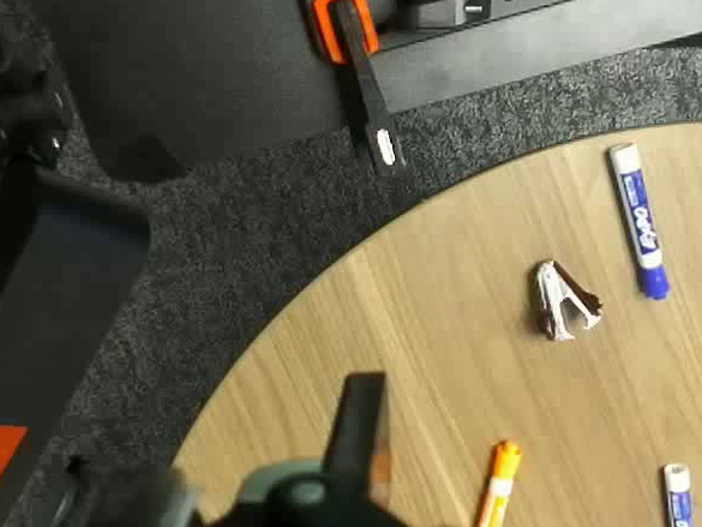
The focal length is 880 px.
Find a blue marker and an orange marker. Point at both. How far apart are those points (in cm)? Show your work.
Blue marker: pixel (625, 153), depth ~ 64.0 cm
Orange marker: pixel (508, 453), depth ~ 68.2 cm
Difference across the image ~ 24.0 cm
Depth difference = 68.2 - 64.0 = 4.2 cm
Distance = sqrt(difference across the image**2 + depth difference**2) = sqrt(24.0**2 + 4.2**2) = 24.4 cm
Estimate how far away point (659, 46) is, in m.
0.585
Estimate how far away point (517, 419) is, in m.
0.682
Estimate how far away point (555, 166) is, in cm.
63.5
